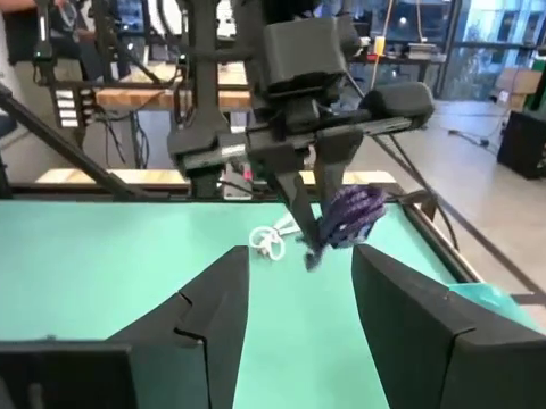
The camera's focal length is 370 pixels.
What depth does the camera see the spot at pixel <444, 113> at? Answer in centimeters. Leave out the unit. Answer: 449.2
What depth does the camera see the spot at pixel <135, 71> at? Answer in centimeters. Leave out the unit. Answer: 182.6
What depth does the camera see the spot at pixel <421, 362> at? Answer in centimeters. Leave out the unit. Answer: 7.1
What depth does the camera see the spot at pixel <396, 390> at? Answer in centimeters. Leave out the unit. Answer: 8.3
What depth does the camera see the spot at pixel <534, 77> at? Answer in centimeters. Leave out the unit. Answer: 370.5
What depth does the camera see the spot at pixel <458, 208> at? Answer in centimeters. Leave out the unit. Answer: 251.5
